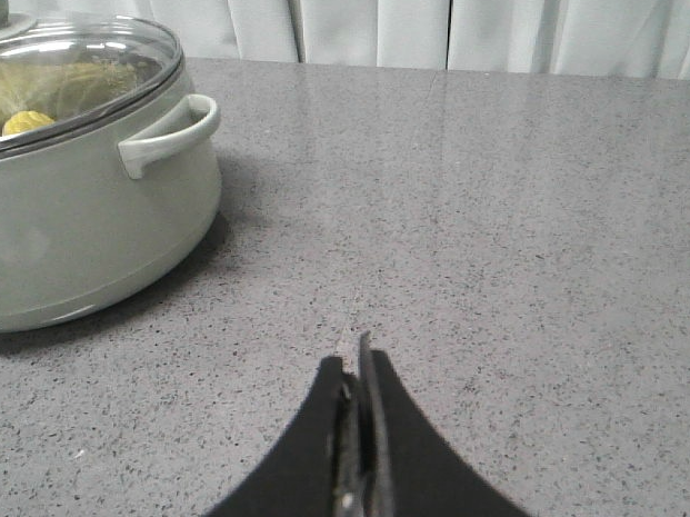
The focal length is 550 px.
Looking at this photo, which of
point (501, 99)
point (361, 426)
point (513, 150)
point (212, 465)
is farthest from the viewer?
point (501, 99)

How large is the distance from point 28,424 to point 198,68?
55.2 cm

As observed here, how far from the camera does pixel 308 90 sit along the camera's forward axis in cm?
66.5

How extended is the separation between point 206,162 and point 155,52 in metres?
0.097

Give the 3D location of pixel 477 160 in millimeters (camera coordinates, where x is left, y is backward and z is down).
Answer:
(-125, -517, -93)

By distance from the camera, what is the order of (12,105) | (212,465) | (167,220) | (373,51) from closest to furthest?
(212,465) → (167,220) → (12,105) → (373,51)

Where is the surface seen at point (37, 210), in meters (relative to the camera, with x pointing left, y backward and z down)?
(0.167, -0.300, -0.026)

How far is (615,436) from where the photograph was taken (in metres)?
0.290

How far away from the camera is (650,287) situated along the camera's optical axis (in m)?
0.374

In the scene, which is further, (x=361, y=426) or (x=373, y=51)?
(x=373, y=51)

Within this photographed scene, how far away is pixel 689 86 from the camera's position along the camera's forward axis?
2.025 ft

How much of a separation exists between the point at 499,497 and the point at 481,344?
0.285 meters

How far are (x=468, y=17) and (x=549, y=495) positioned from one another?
554mm

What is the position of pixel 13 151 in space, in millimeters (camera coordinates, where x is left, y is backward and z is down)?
(168, -279, -54)

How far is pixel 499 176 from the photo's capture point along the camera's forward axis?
49.2 cm

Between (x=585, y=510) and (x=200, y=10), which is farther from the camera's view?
(x=200, y=10)

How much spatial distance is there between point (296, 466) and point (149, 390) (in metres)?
0.280

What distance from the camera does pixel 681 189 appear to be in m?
0.462

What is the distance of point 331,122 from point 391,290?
10.88 inches

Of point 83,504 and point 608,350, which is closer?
point 83,504

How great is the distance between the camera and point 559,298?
0.369 meters

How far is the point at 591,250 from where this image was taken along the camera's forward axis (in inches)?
16.01

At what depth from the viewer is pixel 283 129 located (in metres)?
0.587
